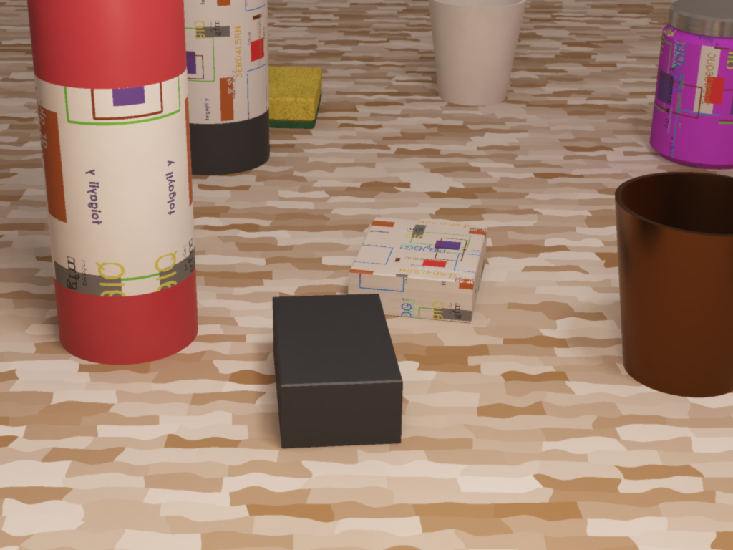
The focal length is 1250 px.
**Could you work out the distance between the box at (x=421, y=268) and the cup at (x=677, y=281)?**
roughly 0.163 metres

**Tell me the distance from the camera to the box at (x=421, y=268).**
roughly 0.717 metres

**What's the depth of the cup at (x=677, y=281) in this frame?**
roughly 0.606 metres

